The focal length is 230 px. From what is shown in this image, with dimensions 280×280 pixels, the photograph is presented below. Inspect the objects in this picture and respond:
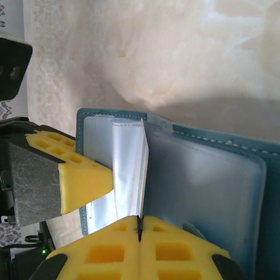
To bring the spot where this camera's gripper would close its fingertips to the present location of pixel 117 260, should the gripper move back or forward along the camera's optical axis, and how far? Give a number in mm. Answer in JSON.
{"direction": "back", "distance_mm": 22}

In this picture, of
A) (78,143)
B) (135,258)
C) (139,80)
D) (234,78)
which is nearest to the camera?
(135,258)

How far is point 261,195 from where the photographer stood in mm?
72

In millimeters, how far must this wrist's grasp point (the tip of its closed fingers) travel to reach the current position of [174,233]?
22

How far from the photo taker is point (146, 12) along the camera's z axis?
13.0cm

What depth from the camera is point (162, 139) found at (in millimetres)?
113

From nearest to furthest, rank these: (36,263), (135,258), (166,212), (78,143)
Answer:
(135,258) → (166,212) → (78,143) → (36,263)

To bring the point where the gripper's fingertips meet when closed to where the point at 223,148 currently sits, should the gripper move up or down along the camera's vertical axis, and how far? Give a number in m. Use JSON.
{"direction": "up", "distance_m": 0.033}

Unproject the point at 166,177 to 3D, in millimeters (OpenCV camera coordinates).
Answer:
(13, 18, 111)

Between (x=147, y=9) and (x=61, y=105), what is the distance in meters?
0.204

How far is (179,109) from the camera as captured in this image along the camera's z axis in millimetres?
114

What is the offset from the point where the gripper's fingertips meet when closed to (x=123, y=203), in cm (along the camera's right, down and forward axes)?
(-1.0, 0.3, 4.9)

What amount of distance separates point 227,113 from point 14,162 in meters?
0.123

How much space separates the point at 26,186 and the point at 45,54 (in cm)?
28.4

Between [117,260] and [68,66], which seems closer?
[117,260]

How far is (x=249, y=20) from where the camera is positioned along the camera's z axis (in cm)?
8.0

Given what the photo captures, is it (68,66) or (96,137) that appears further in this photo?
(68,66)

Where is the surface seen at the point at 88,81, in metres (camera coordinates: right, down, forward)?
(-0.048, -0.054, 0.213)

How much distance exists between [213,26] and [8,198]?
160 millimetres

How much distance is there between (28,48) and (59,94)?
0.154 meters

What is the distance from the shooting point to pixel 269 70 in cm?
7.6

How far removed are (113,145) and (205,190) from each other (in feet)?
0.231

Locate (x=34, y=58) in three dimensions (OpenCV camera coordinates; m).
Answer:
(-0.205, -0.159, 0.445)

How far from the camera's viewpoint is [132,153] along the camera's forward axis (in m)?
0.134

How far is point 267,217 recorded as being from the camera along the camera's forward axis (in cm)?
7.3

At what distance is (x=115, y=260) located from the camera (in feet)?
0.234

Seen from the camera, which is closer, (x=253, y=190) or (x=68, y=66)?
(x=253, y=190)
